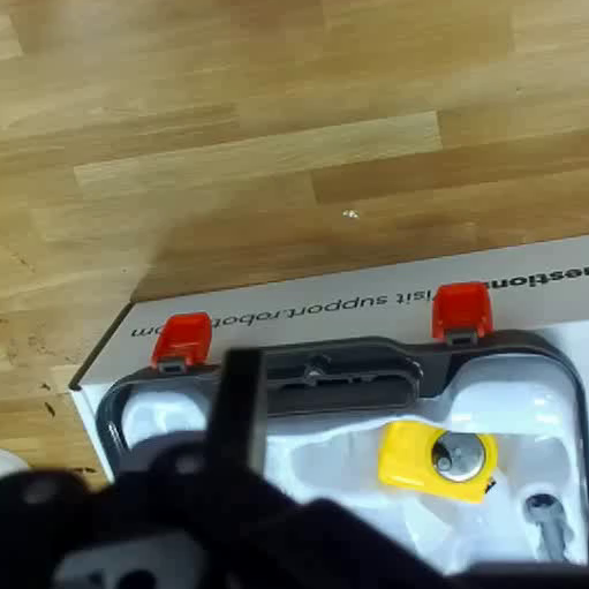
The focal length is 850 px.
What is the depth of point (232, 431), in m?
0.127
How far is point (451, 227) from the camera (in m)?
0.580
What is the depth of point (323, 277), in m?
0.600
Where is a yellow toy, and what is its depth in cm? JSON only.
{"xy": [406, 459], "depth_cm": 47.5}
